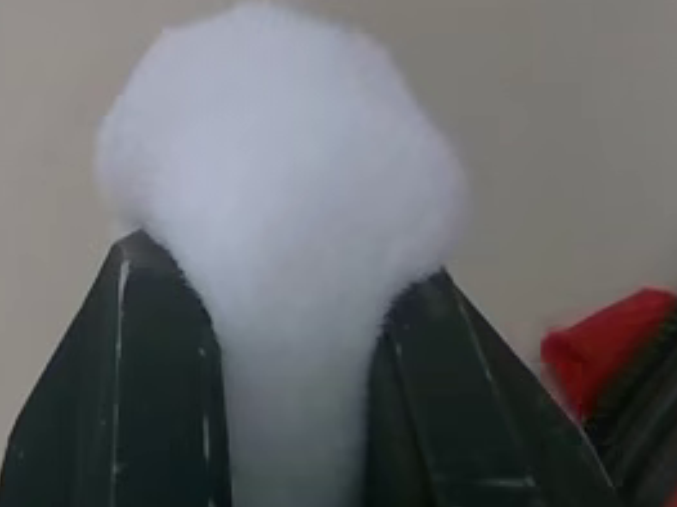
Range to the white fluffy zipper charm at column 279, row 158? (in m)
0.077

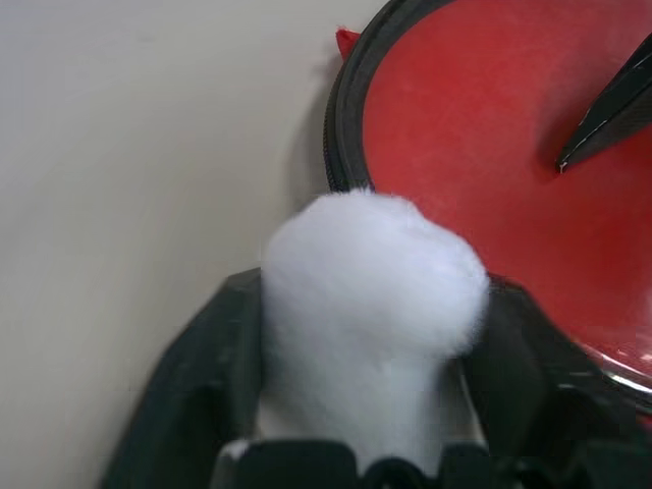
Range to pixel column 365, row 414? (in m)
0.077

